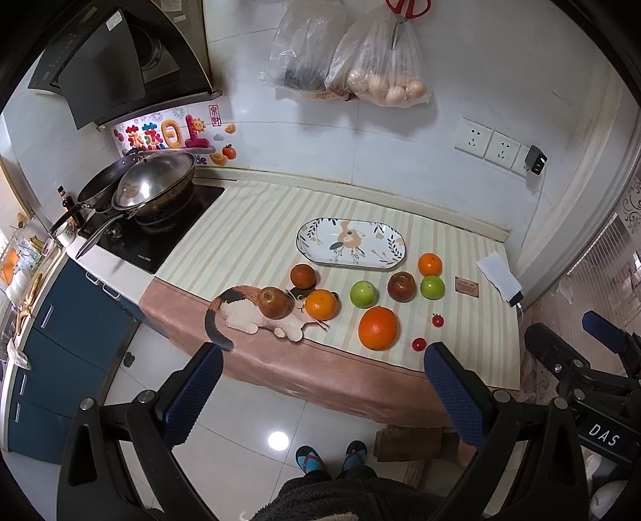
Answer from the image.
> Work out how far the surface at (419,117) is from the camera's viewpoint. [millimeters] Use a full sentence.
The distance between the lens and the surface at (419,117) is 490 millimeters.
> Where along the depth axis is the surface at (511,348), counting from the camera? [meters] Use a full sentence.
Along the camera's viewing axis, the surface at (511,348) is 0.452 meters out.
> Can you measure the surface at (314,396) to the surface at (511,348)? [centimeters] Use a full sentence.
The surface at (511,348) lies at a distance from the surface at (314,396) of about 49.9 centimeters.
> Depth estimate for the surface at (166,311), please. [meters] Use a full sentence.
From where the picture was taken, the surface at (166,311) is about 0.511 meters away.
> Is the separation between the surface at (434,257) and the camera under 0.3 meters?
No.
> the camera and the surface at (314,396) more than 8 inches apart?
Yes.
